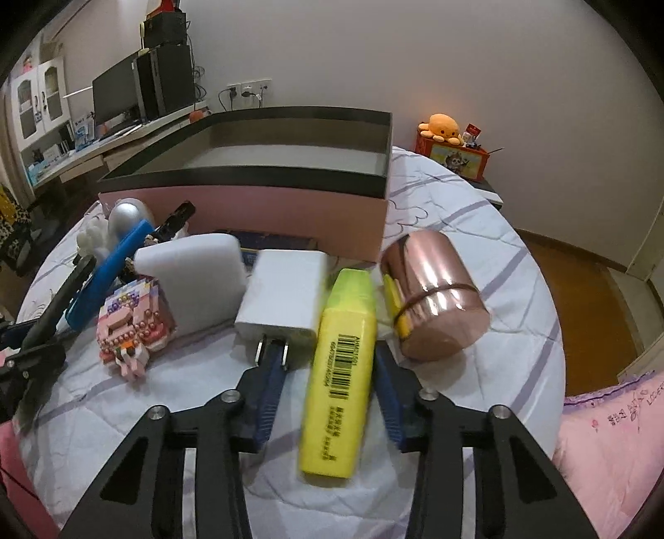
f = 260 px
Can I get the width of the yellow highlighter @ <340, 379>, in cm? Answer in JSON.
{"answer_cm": 2.3}
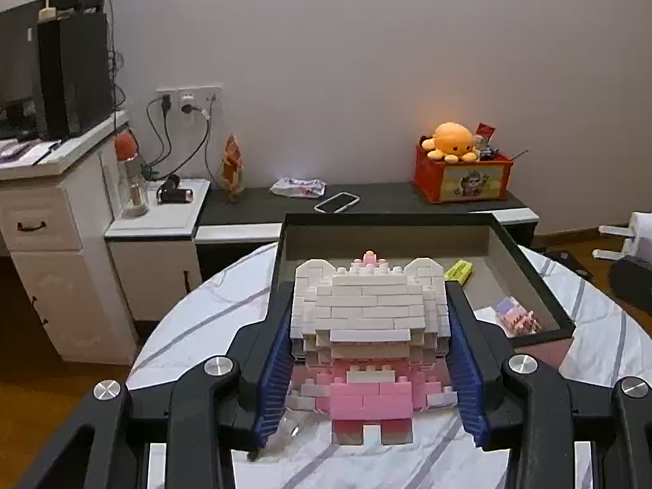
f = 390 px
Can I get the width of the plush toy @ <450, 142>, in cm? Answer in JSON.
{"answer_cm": 18.6}
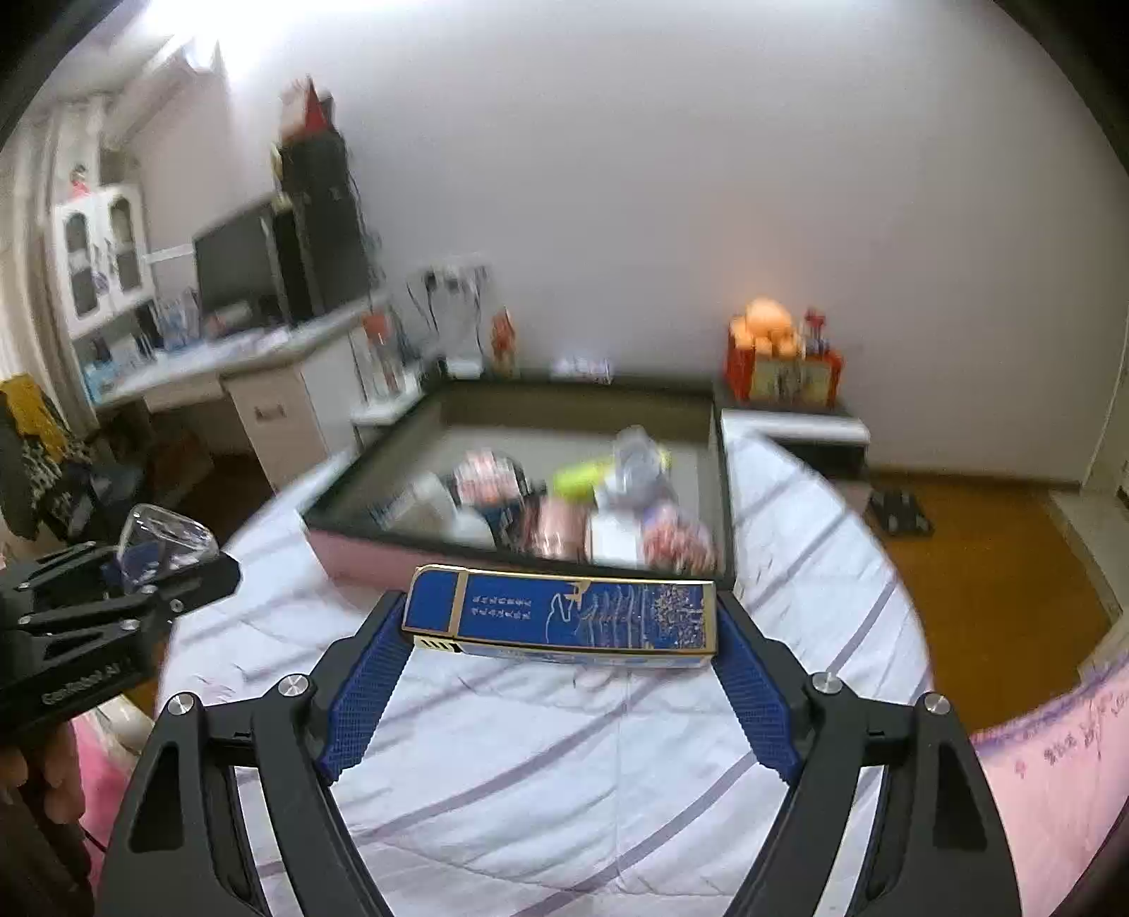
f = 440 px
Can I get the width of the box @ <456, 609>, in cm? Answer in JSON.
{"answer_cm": 2.0}
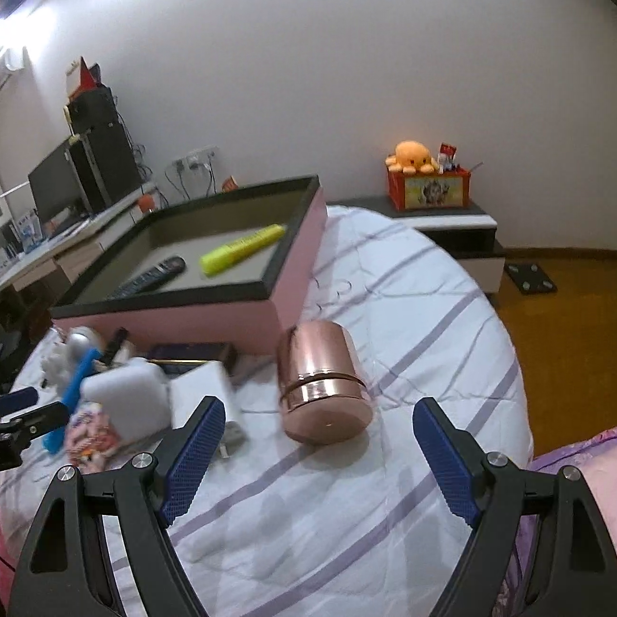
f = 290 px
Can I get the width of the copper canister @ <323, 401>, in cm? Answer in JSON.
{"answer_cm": 3.9}
